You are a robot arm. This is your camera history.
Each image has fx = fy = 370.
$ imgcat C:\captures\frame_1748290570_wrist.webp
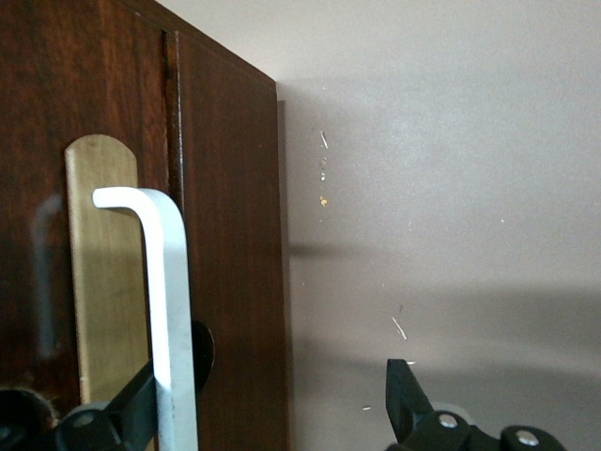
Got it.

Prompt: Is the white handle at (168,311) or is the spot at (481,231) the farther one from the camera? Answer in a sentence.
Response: Of the pair the white handle at (168,311) and the spot at (481,231), the one farther out is the spot at (481,231).

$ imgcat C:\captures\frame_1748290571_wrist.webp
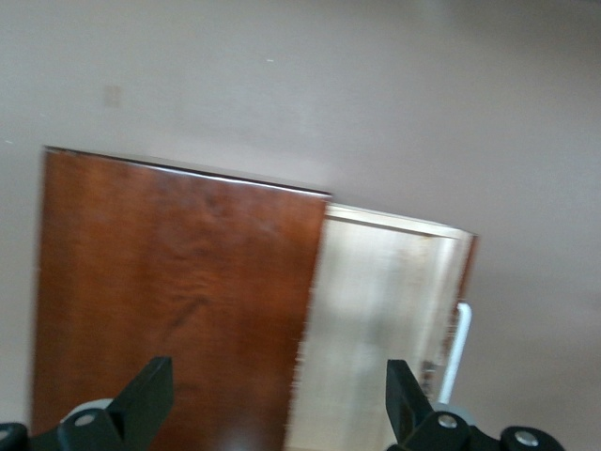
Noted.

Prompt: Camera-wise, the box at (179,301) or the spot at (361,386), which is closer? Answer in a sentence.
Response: Of the box at (179,301) and the spot at (361,386), the lower depth value goes to the box at (179,301).

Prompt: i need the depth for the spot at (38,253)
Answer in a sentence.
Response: In camera coordinates, the spot at (38,253) has a depth of 33.3 centimetres.

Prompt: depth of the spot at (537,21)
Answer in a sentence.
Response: The range from the camera to the spot at (537,21) is 49.2 centimetres.

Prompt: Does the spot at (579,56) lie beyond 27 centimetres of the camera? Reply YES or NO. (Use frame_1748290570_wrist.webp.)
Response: NO

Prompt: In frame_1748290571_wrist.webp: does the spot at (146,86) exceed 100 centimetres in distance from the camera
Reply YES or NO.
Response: NO

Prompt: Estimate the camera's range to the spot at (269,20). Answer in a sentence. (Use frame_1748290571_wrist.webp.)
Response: The distance from the camera to the spot at (269,20) is 49.3 centimetres.

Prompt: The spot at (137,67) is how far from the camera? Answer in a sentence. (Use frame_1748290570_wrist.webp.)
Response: Looking through the camera, the spot at (137,67) is about 15.7 centimetres away.

